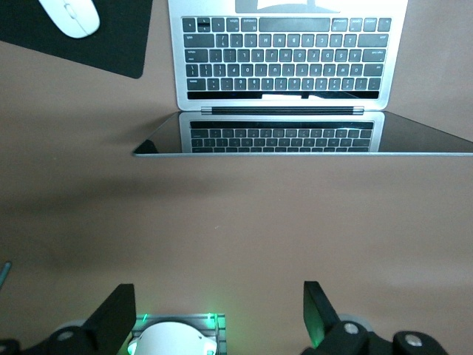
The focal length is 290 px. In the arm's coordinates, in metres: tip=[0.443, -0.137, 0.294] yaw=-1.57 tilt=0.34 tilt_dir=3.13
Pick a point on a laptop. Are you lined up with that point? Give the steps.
Laptop: at (278, 75)
Spot straight below the gripper: (231, 139)
Error right in the image ~ 0.066 m
Error up in the image ~ 0.092 m
Image right, in the arm's axes = (cos(yaw), sin(yaw)) = (cos(-1.57), sin(-1.57)) = (0.001, -1.000)
Image up, in the arm's axes = (-sin(yaw), cos(yaw)) = (1.000, 0.001)
Move = error right * image right + error up * image up = 0.066 * (0.001, -1.000) + 0.092 * (1.000, 0.001) = (0.092, -0.066) m
Goal = tip + move = (0.443, -0.137) + (0.092, -0.066) = (0.535, -0.203) m
Length of the move = sqrt(0.092**2 + (-0.066)**2) = 0.113 m
Lined up (within 0.02 m)? 0.113 >= 0.02, so no
